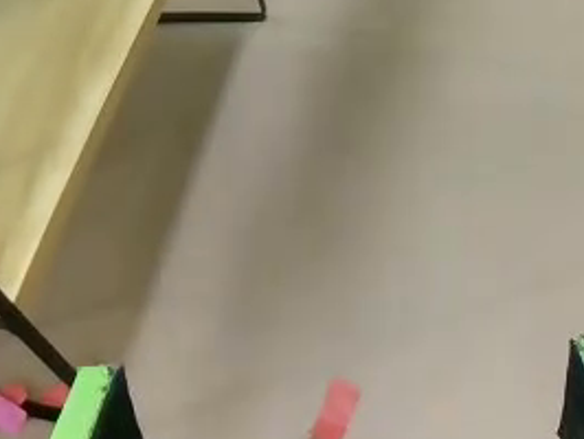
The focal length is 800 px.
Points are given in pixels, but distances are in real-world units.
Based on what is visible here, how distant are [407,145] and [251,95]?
14.6 centimetres

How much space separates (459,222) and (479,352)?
0.332 ft

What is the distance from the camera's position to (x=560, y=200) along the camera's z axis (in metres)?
0.551

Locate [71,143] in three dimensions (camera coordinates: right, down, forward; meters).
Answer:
(-0.127, -0.042, 0.445)

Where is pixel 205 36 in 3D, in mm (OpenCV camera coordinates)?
(-81, -169, 724)

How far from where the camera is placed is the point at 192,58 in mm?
709

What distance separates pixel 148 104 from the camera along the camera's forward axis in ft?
2.248

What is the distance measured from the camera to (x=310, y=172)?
1.995 feet

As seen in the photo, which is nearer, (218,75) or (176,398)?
(176,398)

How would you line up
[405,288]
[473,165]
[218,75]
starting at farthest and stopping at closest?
[218,75], [473,165], [405,288]

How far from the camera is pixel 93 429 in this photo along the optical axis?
0.118m

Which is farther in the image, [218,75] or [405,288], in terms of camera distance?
[218,75]

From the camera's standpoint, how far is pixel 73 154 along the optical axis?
439mm

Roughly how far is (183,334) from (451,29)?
346 mm

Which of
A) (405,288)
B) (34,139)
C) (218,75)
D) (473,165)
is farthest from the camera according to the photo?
(218,75)

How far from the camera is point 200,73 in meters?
0.697

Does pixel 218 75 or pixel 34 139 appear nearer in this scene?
pixel 34 139

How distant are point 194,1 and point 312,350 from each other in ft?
1.298

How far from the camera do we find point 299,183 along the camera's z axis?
0.604m

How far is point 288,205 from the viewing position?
59.6cm

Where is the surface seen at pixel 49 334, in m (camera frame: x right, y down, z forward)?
(-0.178, 0.087, 0.567)

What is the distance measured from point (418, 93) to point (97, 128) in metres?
0.285

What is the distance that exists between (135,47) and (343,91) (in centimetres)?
21.6
